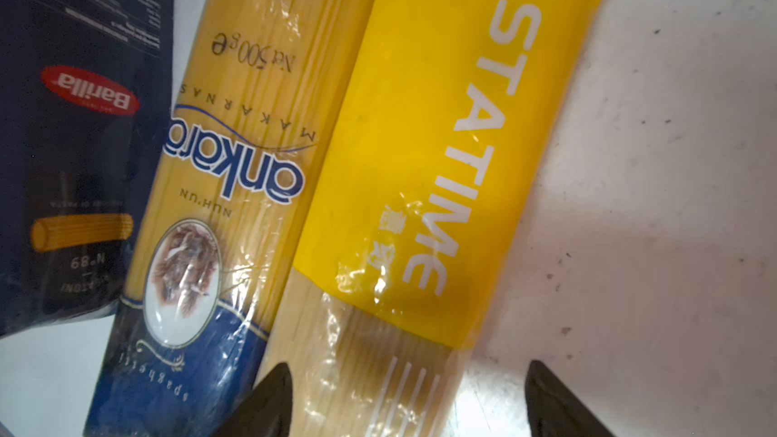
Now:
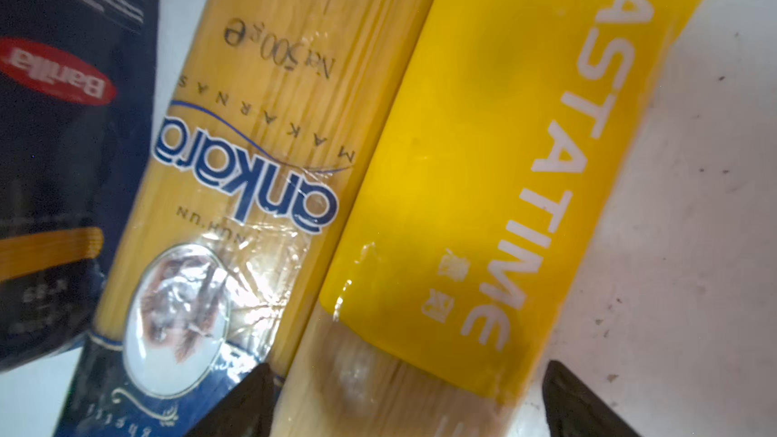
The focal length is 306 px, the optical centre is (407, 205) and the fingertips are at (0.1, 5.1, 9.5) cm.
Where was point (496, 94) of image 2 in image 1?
[421, 67]
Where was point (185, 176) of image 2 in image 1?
[185, 164]
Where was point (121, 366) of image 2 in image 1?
[143, 322]
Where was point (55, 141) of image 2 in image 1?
[91, 143]
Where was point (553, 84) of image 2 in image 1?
[469, 52]
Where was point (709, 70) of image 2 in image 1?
[644, 25]
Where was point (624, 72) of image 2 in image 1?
[533, 33]
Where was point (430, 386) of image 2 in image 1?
[382, 330]
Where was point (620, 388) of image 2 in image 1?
[574, 339]
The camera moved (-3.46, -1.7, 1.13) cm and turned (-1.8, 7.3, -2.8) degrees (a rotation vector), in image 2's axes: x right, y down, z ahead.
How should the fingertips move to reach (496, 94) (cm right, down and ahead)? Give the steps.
In image 1: (421, 67)
Lens distortion: small
Without the rotation = (421, 67) rotated by (1.8, -7.3, 2.8) degrees = (389, 55)
Disparity in x = 389 - 496 = -107 px
Pixels from centre = 389 - 407 = -18 px
Depth = (focal length · move right - pixels from centre · move ahead) / disparity = (306 · (-3.46) - (-18) · 1.13) / (-107) = (-1058.76 - (-20.34)) / (-107) = -1038.42 / (-107) = 9.7 cm
Right of the camera ≈ 2.8 cm
Down from the camera ≈ -3.3 cm
Offset = (right, down, depth) - fingertips = (2.8, -3.3, 9.7) - (0.1, 5.1, 9.5) = (2.7, -8.4, 0.2) cm
Between the fingers? no
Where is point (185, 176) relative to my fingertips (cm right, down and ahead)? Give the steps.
In image 1: (185, 164)
Lens distortion: small
Without the rotation = (185, 164) rotated by (1.8, -7.3, 2.8) degrees = (120, 136)
Disparity in x = 120 - 185 = -65 px
Pixels from centre = 120 - 407 = -287 px
Depth = (focal length · move right - pixels from centre · move ahead) / disparity = (306 · (-3.46) - (-287) · 1.13) / (-65) = (-1058.76 - (-324.31)) / (-65) = -734.45 / (-65) = 11.3 cm
Right of the camera = (x - centre x) · depth / focal length = (185 - 407) · 11.3 / 306 = -8.2 cm
Down from the camera = (y - centre y) · depth / focal length = (176 - 205) · 11.3 / 306 = -1.1 cm
Offset = (right, down, depth) - fingertips = (-8.2, -1.1, 11.3) - (0.1, 5.1, 9.5) = (-8.3, -6.2, 1.8) cm
Between the fingers? no
